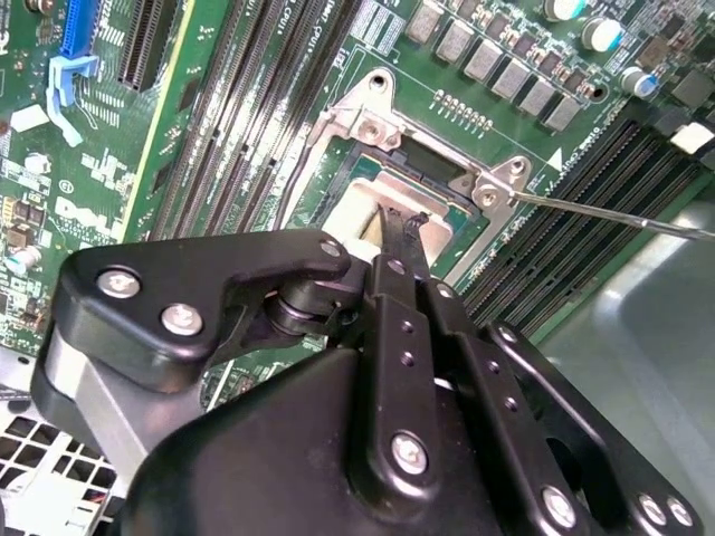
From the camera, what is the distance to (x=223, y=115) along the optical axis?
0.144 m

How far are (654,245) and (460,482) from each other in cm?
14.5

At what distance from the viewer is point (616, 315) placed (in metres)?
0.173

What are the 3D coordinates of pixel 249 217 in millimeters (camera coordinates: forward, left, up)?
(164, 39, 18)

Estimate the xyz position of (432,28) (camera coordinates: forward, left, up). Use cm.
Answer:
(12.4, -2.2, 6.7)

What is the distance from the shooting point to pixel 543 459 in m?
0.073

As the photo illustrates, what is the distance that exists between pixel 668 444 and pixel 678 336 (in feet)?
0.121

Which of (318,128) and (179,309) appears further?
(318,128)

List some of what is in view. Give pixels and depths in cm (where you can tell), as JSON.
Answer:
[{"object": "pale cpu", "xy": [360, 211], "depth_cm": 15.6}, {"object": "thin locking lever", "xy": [627, 213]}]

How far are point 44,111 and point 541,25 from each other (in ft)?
0.528

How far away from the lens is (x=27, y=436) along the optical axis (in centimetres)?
24.2

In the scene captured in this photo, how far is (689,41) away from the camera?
0.130 m

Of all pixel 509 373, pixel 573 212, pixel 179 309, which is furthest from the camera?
pixel 573 212

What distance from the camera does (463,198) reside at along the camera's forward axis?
157 millimetres

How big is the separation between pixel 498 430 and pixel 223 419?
46 mm

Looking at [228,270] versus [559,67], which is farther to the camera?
[559,67]

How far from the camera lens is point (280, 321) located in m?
0.111

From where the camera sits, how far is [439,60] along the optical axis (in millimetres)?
135
